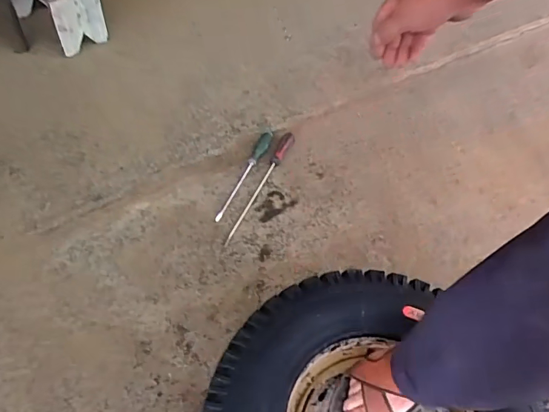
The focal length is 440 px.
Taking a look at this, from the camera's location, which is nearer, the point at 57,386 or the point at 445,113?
the point at 57,386

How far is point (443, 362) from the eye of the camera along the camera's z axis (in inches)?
21.17

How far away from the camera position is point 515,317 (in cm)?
44.8

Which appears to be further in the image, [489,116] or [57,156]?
[489,116]

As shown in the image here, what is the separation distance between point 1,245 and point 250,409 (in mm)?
675

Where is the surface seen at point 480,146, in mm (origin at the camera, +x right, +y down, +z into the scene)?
(615, -178, 1313)

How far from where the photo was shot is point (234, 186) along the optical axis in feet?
3.717

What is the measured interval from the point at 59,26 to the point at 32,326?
2.846 feet

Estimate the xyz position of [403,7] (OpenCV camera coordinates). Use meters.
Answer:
(0.154, -0.236, 0.522)

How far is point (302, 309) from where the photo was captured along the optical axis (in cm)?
75.8

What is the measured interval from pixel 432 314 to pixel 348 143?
2.556 feet

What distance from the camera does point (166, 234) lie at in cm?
102.8

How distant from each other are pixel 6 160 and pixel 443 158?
1155 mm

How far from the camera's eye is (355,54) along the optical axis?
4.741 feet

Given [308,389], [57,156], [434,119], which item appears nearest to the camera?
[308,389]

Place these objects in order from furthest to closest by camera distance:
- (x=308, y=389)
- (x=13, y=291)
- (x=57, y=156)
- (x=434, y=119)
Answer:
(x=434, y=119) → (x=57, y=156) → (x=13, y=291) → (x=308, y=389)

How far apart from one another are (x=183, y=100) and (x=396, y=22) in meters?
0.809

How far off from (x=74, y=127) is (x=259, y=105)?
51.0cm

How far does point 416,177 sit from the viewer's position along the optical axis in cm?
120.7

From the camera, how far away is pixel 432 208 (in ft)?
3.714

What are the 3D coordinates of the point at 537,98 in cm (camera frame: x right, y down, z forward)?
(89.6, -36.6, 149.5)

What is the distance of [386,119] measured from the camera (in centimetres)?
134.6

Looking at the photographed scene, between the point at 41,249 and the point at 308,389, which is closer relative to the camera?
the point at 308,389
